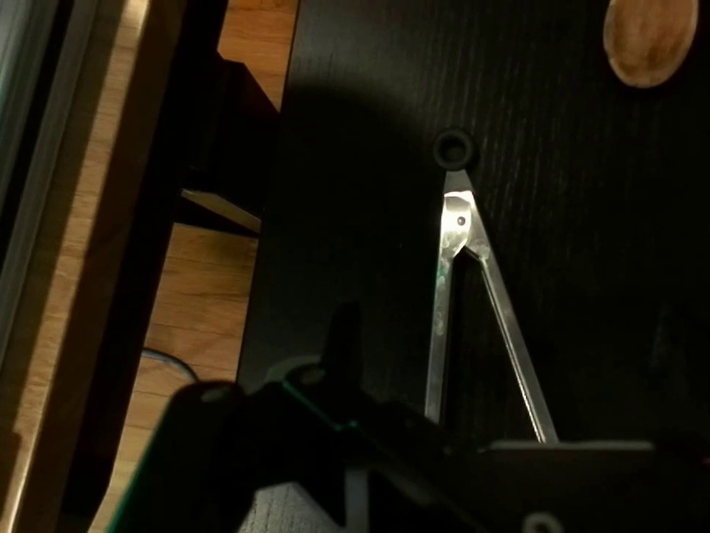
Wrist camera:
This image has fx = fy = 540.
**Report the depth value at point (220, 375).
(A) 201.9 cm
(B) 107.9 cm
(C) 377.8 cm**
(B) 107.9 cm

**Identify whichever of point (412, 494) and point (662, 144) lies farther from the camera.
(A) point (412, 494)
(B) point (662, 144)**
(B) point (662, 144)

**Give me the range from the camera to point (427, 143).
(A) 14.0 cm
(B) 29.0 cm**
(B) 29.0 cm

**How far apart are point (386, 79) and point (220, 375) in real space, point to point?
(A) 185.4 cm
(B) 88.7 cm**
(B) 88.7 cm

**how about point (386, 79), is it farther than 70 cm from the camera
(A) Yes
(B) No**
(B) No

**Distance from point (662, 144) to point (427, 143)?
(A) 12.4 cm
(B) 27.1 cm**
(A) 12.4 cm

